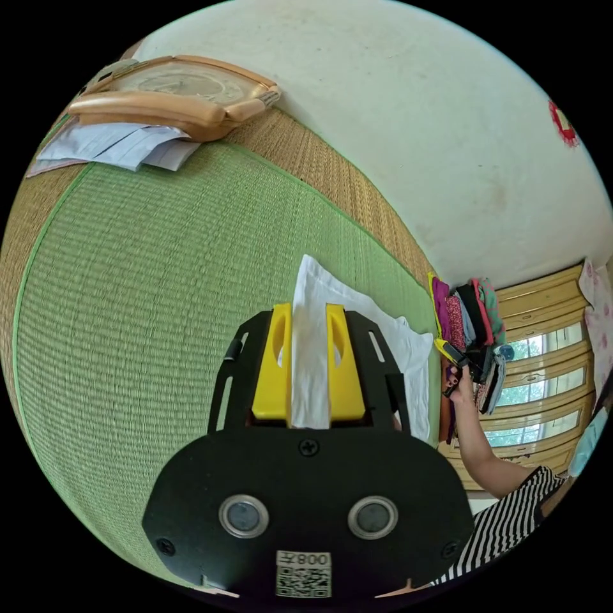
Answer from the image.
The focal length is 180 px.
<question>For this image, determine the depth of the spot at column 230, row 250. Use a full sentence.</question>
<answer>The z-distance from the camera to the spot at column 230, row 250 is 18.9 centimetres.</answer>
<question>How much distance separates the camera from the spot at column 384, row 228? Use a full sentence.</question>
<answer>The spot at column 384, row 228 is at a depth of 50.8 centimetres.</answer>
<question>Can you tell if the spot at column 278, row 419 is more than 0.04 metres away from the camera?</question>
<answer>yes</answer>
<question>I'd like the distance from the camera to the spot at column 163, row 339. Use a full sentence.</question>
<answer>The distance from the camera to the spot at column 163, row 339 is 13.1 centimetres.</answer>
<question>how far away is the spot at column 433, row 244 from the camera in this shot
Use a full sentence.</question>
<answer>In this image, the depth of the spot at column 433, row 244 is roughly 80.4 centimetres.</answer>
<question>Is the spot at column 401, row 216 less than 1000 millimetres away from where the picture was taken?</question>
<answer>yes</answer>
